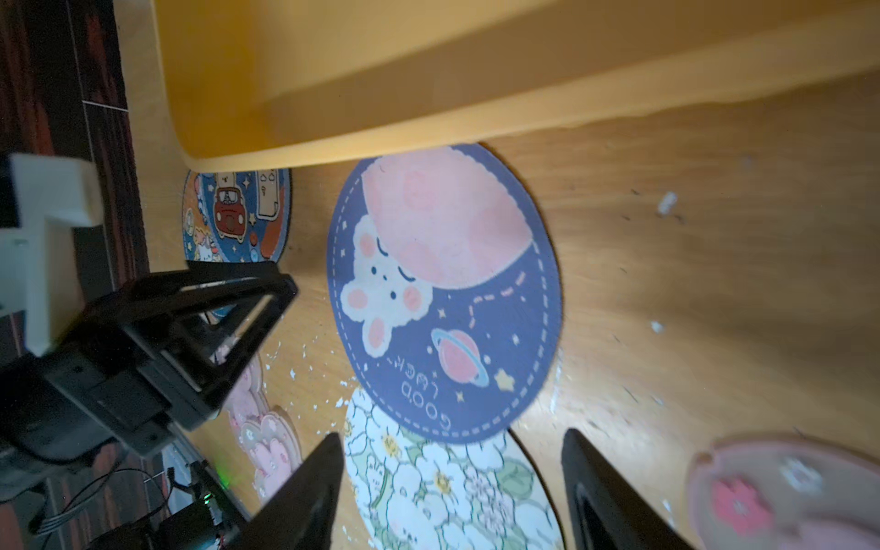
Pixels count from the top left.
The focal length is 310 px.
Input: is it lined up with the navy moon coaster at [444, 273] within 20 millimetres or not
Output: Yes.
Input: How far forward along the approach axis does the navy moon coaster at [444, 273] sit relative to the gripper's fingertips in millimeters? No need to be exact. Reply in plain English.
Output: That'd be 96 millimetres.
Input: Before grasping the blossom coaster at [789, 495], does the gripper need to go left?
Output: No.
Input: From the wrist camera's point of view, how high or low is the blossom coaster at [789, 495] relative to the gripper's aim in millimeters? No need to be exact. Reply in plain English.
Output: Target offset 23 millimetres down.
